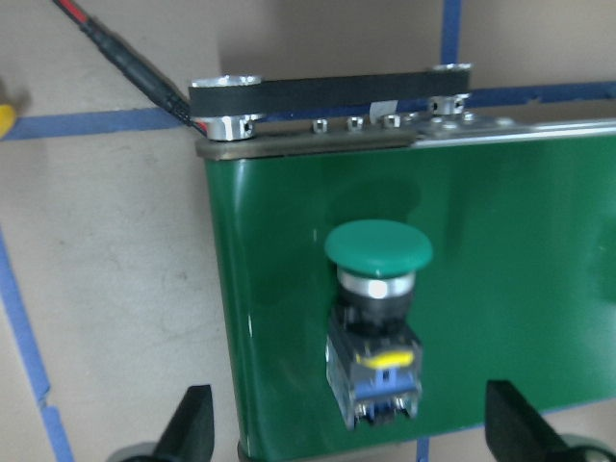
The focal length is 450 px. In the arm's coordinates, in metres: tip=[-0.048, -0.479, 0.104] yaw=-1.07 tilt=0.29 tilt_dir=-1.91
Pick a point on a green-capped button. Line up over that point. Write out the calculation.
Green-capped button: at (381, 249)
Spot straight below the gripper: (328, 351)
Gap right in the image: about 0.019 m
Gap up in the image: about 0.045 m
Image right, in the arm's axes = (cos(yaw), sin(yaw)) = (cos(-1.07), sin(-1.07)) = (0.480, -0.877)
Image up, in the arm's axes = (-sin(yaw), cos(yaw)) = (0.877, 0.480)
Move = gap right * image right + gap up * image up = 0.019 * (0.480, -0.877) + 0.045 * (0.877, 0.480) = (0.049, 0.005) m
Goal = tip + move = (-0.048, -0.479) + (0.049, 0.005) = (0.001, -0.474) m
Distance to move = sqrt(0.049^2 + 0.005^2) = 0.049 m
Already lined up (within 0.02 m)? 0.049 >= 0.02, so no
